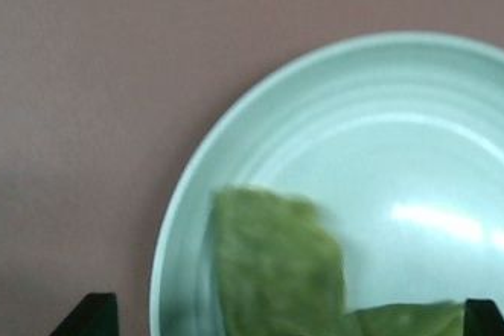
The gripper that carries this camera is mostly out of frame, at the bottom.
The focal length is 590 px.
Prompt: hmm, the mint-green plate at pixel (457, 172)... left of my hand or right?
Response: right

